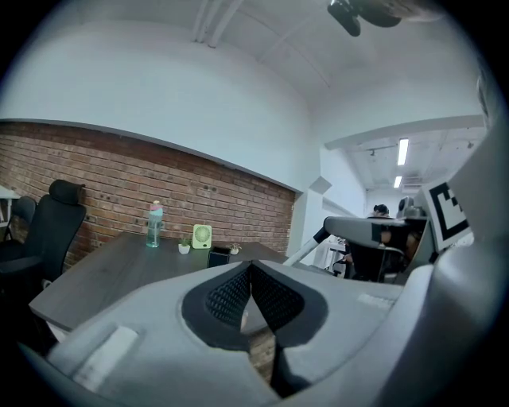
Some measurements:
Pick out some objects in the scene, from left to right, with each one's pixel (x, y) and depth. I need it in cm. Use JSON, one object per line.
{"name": "teal water bottle", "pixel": [156, 212], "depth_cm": 58.6}
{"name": "small potted plant", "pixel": [184, 246], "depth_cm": 62.5}
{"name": "green square fan", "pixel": [202, 234], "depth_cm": 80.1}
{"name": "small potted plant", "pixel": [235, 248], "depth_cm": 77.6}

